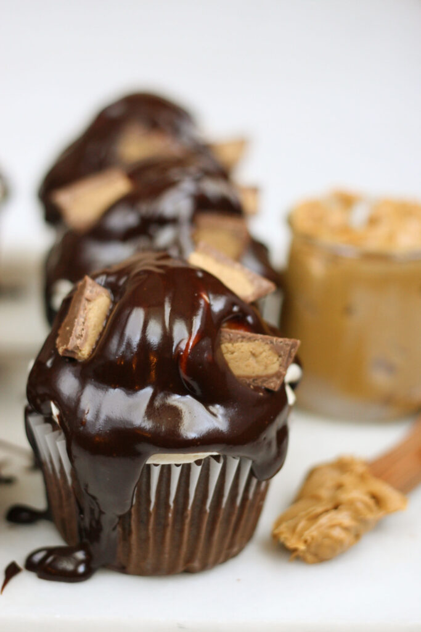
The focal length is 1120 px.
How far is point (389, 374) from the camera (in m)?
0.385
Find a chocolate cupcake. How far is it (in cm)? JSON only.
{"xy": [157, 418], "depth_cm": 27.2}
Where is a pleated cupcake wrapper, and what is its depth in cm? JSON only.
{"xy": [165, 508], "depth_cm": 29.4}
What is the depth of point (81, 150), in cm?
42.3
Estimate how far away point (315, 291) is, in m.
0.380
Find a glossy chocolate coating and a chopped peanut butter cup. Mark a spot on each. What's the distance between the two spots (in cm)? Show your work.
Glossy chocolate coating: pixel (153, 391), depth ≈ 27.5 cm
Chopped peanut butter cup: pixel (84, 320), depth ≈ 28.0 cm
Gap in the image plane ≈ 2.5 cm
Depth gap = 28.0 − 27.5 = 0.5 cm
Total distance = √(gap in the image plane² + depth gap²) = √(2.5² + 0.5²) = 2.5 cm
